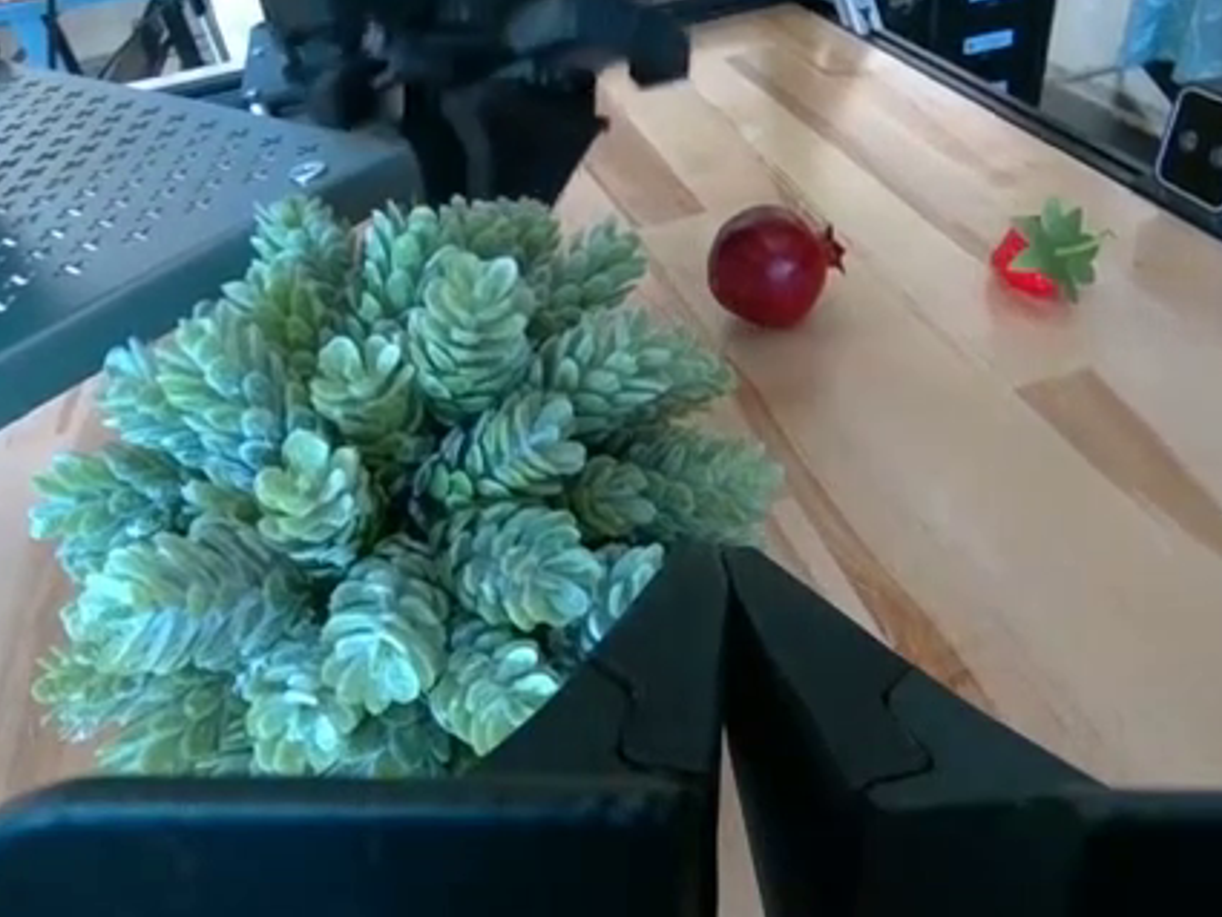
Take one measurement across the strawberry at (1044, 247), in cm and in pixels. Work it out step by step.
Actual size ~ 4.1 cm
Edge pixels: (1013, 227), (1092, 280)
Size in pixels = sqrt((1092 - 1013)**2 + (280 - 227)**2) = 95 px
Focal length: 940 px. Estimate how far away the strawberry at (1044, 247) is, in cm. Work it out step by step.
Depth = focal length * actual size / size in pixels = 940 * 4.1 / 95 = 40.6 cm
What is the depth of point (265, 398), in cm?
16.0
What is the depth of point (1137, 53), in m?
2.825
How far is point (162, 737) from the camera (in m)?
0.164
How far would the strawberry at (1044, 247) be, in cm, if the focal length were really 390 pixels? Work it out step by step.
Depth = focal length * actual size / size in pixels = 390 * 4.1 / 95 = 16.8 cm
